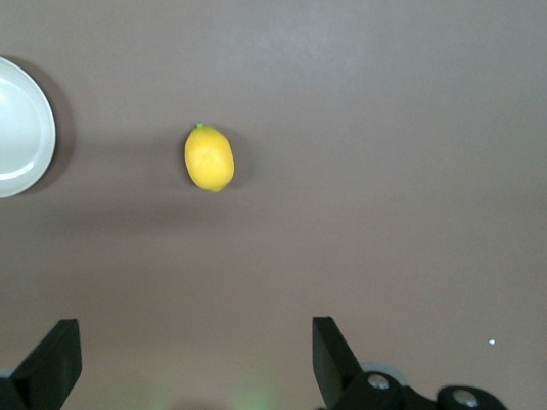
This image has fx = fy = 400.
> Going 20 centimetres along the direction the fingers point: short of the lemon still?
yes
